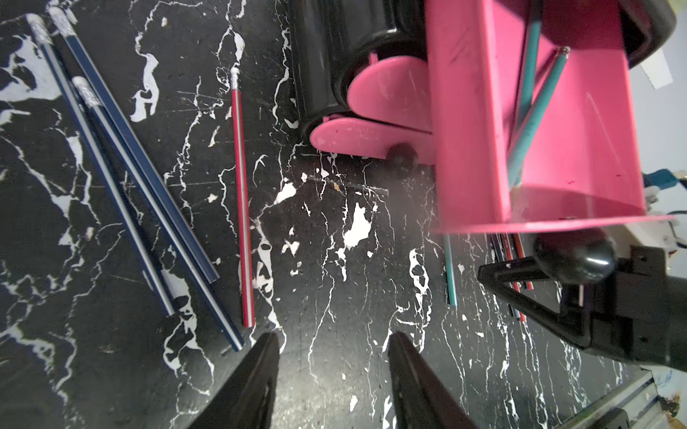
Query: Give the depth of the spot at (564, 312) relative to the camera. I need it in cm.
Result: 17.8 cm.
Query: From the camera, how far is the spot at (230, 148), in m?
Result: 0.186 m.
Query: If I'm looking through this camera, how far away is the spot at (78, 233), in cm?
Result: 13.5 cm.
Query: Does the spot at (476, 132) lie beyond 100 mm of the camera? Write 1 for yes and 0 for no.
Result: 0
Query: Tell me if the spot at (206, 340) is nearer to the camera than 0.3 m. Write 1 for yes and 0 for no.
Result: 1
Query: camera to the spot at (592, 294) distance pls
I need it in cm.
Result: 16.7 cm.
